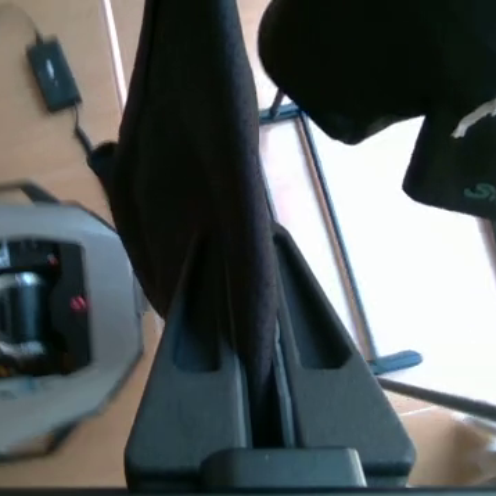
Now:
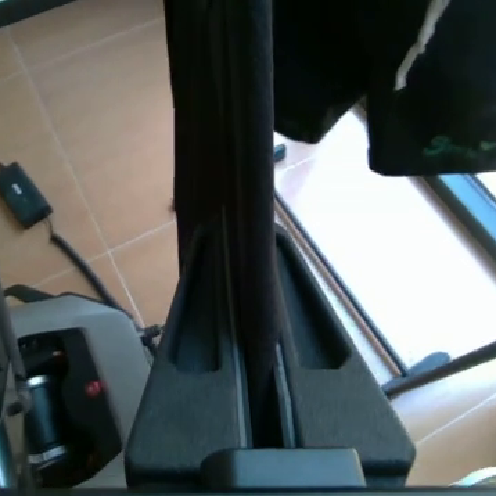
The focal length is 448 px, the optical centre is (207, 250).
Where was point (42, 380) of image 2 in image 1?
[34, 280]
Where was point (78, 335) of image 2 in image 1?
[75, 250]
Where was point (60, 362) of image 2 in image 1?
[53, 269]
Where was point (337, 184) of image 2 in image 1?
[379, 155]
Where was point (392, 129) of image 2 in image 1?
[437, 165]
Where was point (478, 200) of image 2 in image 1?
out of view
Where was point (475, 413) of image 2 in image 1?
[426, 413]
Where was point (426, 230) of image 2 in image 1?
[451, 230]
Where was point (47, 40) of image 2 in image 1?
out of view
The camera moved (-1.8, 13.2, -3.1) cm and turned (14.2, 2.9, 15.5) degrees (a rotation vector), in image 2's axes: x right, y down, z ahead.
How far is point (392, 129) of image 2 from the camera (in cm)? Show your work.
Match in image 1: (437, 165)
Lens distortion: small
Corrected for the turn = (437, 165) rotated by (-14.2, -2.9, -15.5) degrees = (388, 224)
Shift in y = 224 − 129 = 95 px
Pixels from centre = 224 − 250 = -26 px
Depth = (focal length × move down − pixels from centre × move ahead) ÷ shift = (448 × 13.2 − (-26) × (-3.1)) ÷ 95 = (5913.6 − 80.6) ÷ 95 = 5833 ÷ 95 = 61.4 cm
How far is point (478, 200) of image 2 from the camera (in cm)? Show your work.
Match in image 1: out of view, so can't triangulate
Depth ≈ 124.1 cm
